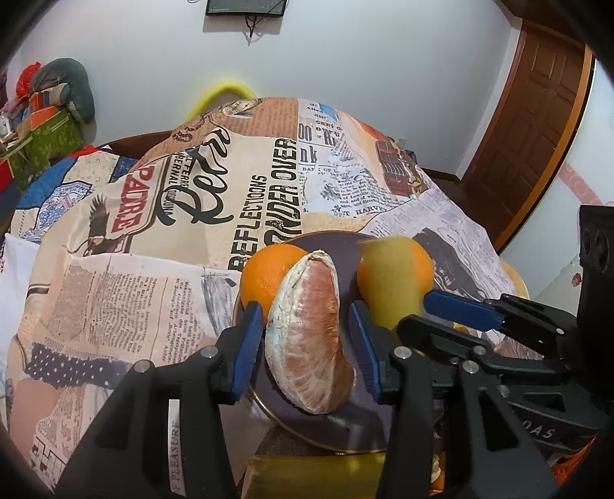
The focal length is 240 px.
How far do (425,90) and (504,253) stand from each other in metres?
1.231

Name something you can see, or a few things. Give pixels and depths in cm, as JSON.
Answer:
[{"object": "peeled pomelo segment", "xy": [311, 338], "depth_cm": 11.7}]

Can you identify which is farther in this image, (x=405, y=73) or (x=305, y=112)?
(x=405, y=73)

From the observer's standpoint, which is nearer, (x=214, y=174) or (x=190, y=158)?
(x=190, y=158)

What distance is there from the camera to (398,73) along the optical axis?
45.27 inches

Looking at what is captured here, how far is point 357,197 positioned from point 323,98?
123.7 cm

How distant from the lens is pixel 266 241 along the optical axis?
0.732ft

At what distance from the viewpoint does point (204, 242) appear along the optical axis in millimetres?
207

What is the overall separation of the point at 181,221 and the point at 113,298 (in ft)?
0.360

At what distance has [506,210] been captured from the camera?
144.2cm

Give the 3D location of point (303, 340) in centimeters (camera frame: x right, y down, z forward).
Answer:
(-0.2, 4.7, 11.5)

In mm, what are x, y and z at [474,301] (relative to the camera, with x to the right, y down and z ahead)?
(110, 36, 126)

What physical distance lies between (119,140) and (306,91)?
104.4cm

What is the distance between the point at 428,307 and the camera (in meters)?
0.145

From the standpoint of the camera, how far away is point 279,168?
0.374 meters

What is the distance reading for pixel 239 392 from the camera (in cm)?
6.7

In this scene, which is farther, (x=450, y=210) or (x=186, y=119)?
(x=186, y=119)

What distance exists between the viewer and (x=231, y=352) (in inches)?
3.09
